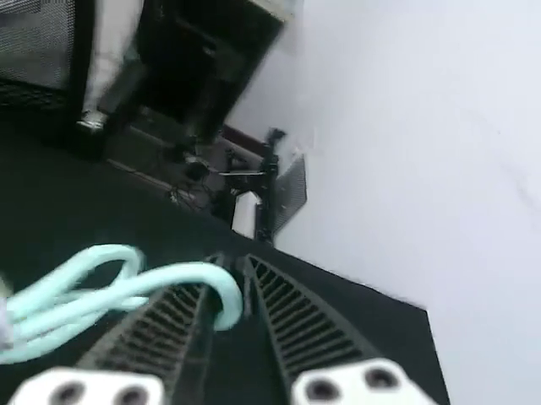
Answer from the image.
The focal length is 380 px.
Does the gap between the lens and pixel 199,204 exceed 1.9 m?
no
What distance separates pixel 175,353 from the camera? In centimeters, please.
around 8.7 cm
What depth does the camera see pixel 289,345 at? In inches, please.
around 3.5 in
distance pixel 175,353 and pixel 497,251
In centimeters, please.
around 59.4 cm
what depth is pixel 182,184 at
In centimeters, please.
around 138.0 cm
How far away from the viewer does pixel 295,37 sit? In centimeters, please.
around 148.3 cm
